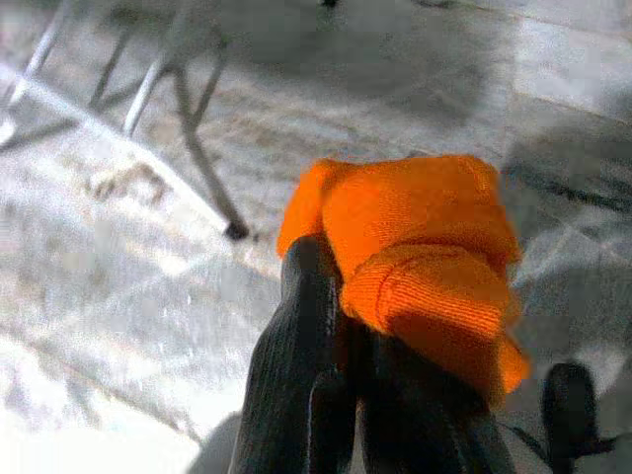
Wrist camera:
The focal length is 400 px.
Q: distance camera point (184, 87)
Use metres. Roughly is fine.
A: 0.77 metres.
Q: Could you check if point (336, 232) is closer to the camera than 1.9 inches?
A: No.
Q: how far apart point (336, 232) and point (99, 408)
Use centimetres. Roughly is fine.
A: 79 centimetres.
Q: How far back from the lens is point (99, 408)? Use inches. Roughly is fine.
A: 27 inches.
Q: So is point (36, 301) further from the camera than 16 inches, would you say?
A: Yes.
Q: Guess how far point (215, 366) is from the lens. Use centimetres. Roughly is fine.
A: 68 centimetres.
